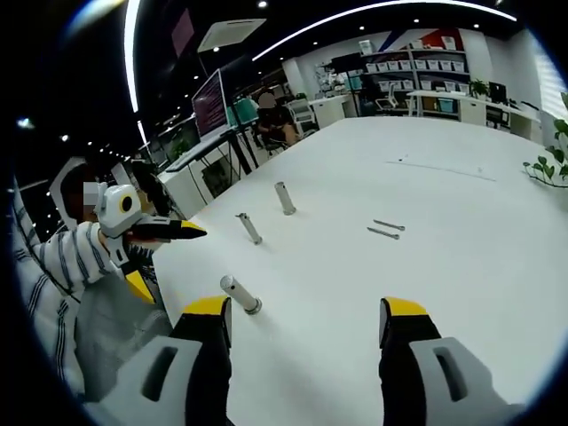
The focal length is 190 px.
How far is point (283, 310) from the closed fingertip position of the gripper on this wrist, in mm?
105

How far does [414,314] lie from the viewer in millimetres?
75

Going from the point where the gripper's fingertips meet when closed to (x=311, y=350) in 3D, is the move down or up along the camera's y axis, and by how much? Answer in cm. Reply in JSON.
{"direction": "down", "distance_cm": 7.9}

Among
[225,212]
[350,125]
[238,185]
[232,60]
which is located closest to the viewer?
[225,212]

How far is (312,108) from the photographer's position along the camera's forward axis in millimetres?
3148

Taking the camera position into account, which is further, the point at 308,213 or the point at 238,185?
the point at 238,185

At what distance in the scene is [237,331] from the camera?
20.3 centimetres

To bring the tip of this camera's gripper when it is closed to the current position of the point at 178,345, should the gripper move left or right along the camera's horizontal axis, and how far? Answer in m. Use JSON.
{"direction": "left", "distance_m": 0.051}

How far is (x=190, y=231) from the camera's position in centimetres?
27.7

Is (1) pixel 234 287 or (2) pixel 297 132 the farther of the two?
(2) pixel 297 132

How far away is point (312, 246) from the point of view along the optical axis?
286mm

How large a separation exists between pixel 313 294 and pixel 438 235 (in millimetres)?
196

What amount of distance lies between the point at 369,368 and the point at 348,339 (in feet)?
0.138

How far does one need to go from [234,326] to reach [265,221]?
21.9 centimetres

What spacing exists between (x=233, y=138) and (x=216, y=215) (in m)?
0.455

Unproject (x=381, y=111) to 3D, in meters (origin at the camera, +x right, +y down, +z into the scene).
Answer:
(1.787, -2.219, 3.201)

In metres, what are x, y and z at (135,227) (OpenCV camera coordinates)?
(-0.259, 0.017, 0.221)

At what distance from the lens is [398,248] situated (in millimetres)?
228

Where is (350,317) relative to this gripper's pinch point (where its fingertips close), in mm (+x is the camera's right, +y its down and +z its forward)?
(56, 48, 55)

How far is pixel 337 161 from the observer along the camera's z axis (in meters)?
0.513

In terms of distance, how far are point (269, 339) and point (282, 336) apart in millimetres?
17

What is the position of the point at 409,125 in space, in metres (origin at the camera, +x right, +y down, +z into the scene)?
(0.486, -0.392, 0.628)

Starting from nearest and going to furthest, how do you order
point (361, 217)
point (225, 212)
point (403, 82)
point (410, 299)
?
1. point (410, 299)
2. point (361, 217)
3. point (225, 212)
4. point (403, 82)

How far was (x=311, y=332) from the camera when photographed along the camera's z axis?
0.180 metres

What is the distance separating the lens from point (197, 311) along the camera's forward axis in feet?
0.262

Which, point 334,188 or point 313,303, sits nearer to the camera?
point 313,303

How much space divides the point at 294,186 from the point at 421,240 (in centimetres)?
32.1
